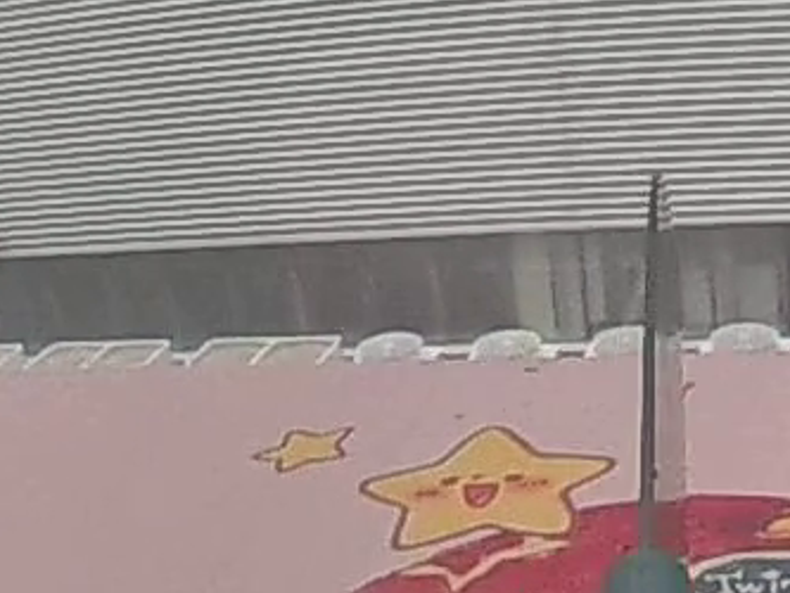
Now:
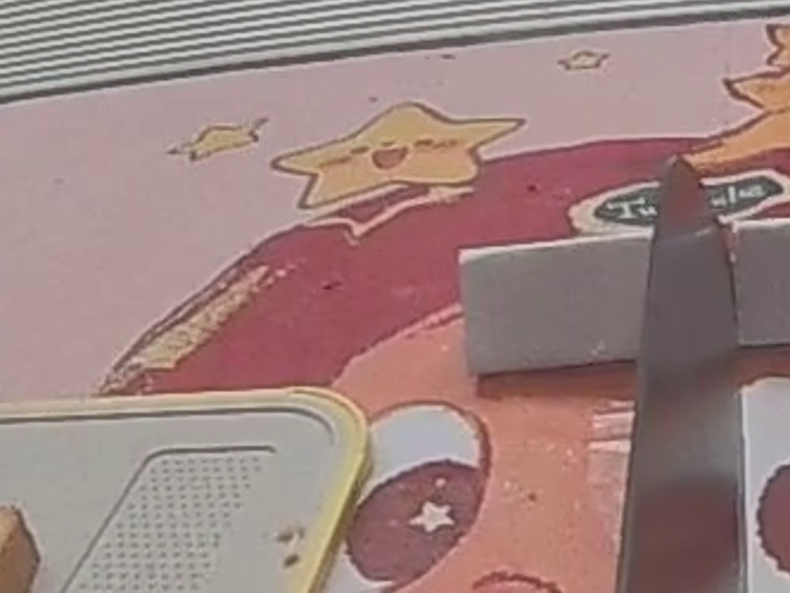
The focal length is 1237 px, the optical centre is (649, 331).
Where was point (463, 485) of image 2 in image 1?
out of view
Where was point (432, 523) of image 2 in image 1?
out of view
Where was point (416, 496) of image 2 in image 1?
out of view
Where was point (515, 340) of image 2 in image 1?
out of view
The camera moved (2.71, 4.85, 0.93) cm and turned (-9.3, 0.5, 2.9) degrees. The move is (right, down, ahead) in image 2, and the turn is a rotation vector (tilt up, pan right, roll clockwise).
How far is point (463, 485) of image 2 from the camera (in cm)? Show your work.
Same point in image 1: out of view, so can't triangulate
Depth ≈ 24.6 cm
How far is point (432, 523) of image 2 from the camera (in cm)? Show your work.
Same point in image 1: out of view, so can't triangulate
Depth ≈ 23.7 cm
